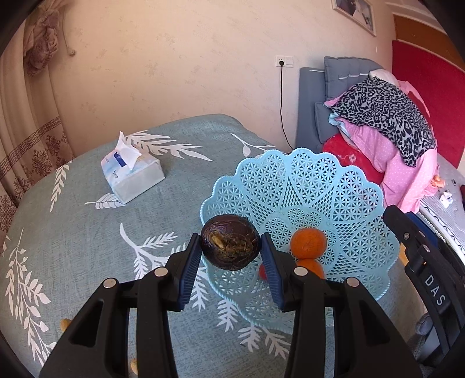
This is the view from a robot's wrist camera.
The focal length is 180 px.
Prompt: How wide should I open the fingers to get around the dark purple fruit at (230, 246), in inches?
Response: about 1.5 in

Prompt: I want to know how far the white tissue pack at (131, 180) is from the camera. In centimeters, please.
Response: about 25.5 cm

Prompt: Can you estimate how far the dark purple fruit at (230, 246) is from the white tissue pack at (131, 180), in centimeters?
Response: about 22.4 cm

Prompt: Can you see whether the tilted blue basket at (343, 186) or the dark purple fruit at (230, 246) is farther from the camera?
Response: the tilted blue basket

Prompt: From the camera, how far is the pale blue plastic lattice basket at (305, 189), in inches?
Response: about 9.1 in

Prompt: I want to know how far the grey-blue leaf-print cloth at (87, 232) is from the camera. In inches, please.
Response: about 8.6 in

